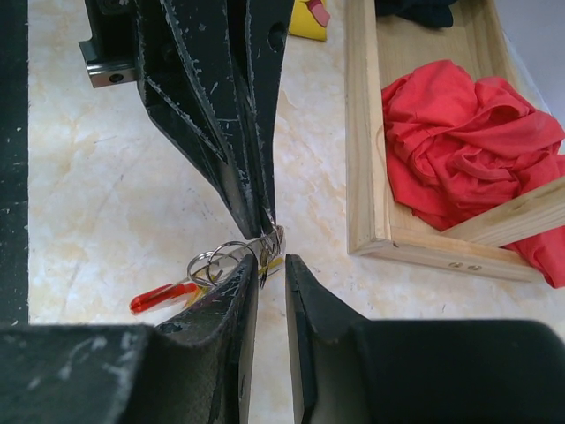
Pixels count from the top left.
<question>camera to the spot at pixel (434, 404) distance pls</question>
<answer>Along the camera's viewing axis, the spot at pixel (434, 404) is 3.0 centimeters out.</answer>
<question>How far is it from the spot at pixel (403, 156) over to the spot at pixel (280, 387)?</question>
<answer>The segment joining the spot at pixel (403, 156) and the spot at pixel (280, 387) has a length of 25.7 centimeters.</answer>
<question>How much distance separates the camera from the spot at pixel (419, 217)?</question>
<answer>The spot at pixel (419, 217) lies at roughly 37.8 centimeters from the camera.</answer>
